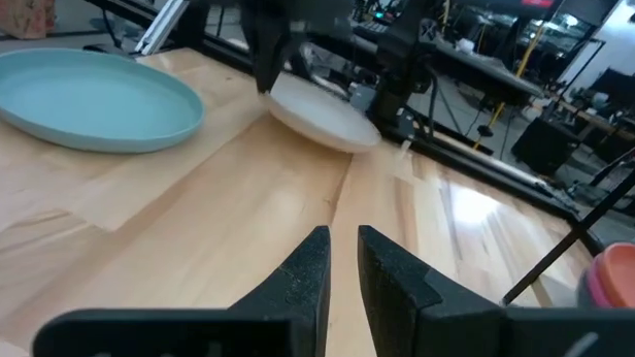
How far is the point at (178, 303) from where the picture was taken? [inches]
7.8 inches
Depth check: is the point at (568, 177) in front of the point at (308, 254) from the camera's point of view?
no
Which is closer: the point at (454, 268), the point at (354, 63)?
the point at (454, 268)
What's the z-distance of the point at (256, 103) from the camera? [inches]
19.1 inches
Could you estimate how far the point at (337, 234) is from the camera? [inches]
12.2 inches
Tell me the distance between the point at (568, 177) and the point at (354, 63). [inches]
140.5 inches
How far does the point at (256, 103) sit from the point at (454, 268)? [inches]
13.2 inches
